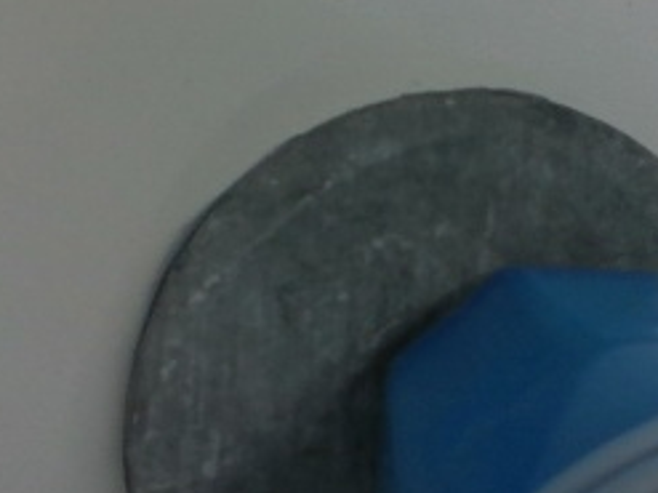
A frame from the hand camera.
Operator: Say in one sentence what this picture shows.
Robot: A faceted blue object sits over a round, mottled dark grey disc on a plain pale surface.
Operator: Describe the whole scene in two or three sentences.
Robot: A round, dark grey disc with pale scuffs and speckles lies on a plain light grey surface, and part of it runs out of view. A blue object with angled faces covers its lower right part, with a paler curved band near the corner of the photo. The image is dim and somewhat blurry.
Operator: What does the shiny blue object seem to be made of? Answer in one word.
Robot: Plastic
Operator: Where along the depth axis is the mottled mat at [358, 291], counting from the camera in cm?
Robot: 15.5
